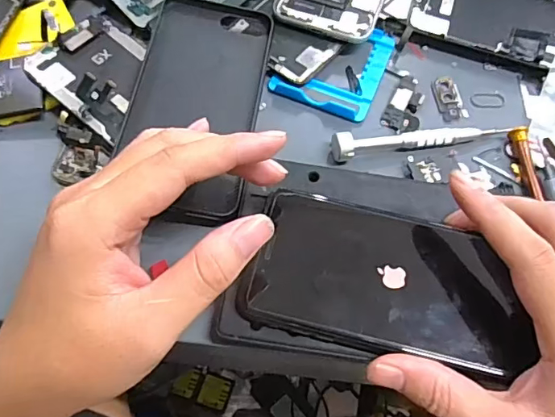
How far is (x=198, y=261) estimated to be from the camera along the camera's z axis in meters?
0.21

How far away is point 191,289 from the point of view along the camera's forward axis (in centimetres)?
20.9

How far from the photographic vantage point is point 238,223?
0.734ft

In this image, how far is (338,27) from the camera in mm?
352

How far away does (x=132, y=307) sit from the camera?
0.21 meters

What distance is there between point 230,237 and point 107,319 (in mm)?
60

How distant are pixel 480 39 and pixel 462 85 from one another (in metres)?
0.04

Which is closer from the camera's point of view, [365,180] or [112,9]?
[365,180]

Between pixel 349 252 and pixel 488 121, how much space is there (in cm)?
15.3

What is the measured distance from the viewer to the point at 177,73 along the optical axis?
12.73 inches

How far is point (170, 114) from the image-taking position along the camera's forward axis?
307mm

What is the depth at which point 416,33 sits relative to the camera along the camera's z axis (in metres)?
0.36

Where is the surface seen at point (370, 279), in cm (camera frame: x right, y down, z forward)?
(4.9, 3.7, 26.4)

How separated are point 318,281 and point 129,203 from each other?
11.0 centimetres

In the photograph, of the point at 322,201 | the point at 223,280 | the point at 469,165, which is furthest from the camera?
the point at 469,165

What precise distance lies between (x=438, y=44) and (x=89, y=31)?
247 mm

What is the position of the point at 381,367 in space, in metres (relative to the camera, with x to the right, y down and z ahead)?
(0.050, 0.076, 0.242)

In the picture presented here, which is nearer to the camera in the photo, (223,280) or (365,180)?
(223,280)

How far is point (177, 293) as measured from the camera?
207 mm

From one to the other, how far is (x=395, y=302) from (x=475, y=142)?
0.14 metres

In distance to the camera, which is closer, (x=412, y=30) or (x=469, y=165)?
(x=469, y=165)

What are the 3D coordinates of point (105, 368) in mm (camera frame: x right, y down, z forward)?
(-69, 64, 204)

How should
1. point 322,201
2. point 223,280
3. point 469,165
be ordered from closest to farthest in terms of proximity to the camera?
point 223,280
point 322,201
point 469,165
